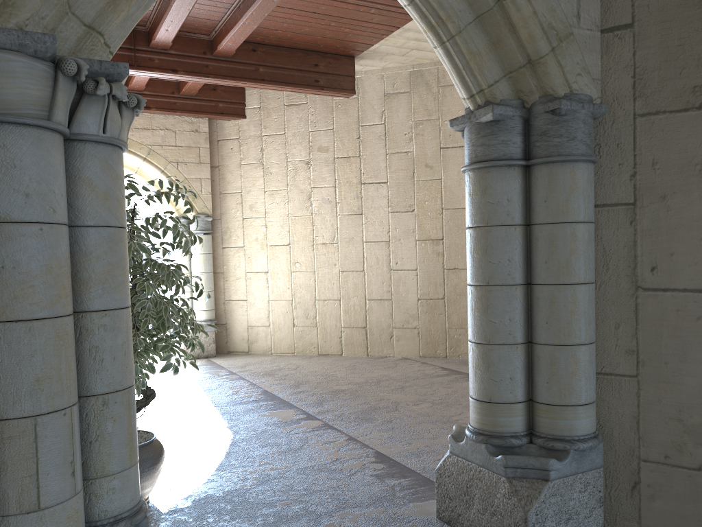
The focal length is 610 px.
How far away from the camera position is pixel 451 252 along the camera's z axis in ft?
22.6

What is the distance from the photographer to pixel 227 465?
3.52 m

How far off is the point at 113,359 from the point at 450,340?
18.2ft

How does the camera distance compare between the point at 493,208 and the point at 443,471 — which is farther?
the point at 443,471

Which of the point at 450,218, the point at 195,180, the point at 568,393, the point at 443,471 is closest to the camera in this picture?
the point at 568,393

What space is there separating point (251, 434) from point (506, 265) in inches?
96.0

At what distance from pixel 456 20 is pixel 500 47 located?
0.20 metres

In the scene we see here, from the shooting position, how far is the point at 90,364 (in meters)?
1.66

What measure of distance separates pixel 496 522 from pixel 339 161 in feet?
17.9

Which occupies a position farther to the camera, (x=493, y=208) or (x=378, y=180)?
(x=378, y=180)

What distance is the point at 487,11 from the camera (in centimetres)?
221

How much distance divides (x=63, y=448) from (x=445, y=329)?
572 cm

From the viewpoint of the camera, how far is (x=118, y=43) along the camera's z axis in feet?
5.77

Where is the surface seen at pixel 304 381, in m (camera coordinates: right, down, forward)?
(-0.46, 0.87, 5.90)

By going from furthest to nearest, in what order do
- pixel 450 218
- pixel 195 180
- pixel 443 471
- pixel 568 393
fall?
pixel 195 180
pixel 450 218
pixel 443 471
pixel 568 393

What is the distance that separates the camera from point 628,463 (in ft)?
8.01

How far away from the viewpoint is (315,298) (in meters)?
7.40

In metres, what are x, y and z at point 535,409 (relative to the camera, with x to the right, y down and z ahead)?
(0.73, 0.46, 2.40)

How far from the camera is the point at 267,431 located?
13.7 ft

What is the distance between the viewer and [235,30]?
5207 millimetres

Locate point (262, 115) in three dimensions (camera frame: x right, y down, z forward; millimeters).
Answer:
(-1090, -2160, 7453)

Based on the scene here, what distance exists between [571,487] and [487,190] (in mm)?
1180

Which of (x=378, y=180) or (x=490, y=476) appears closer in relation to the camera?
(x=490, y=476)
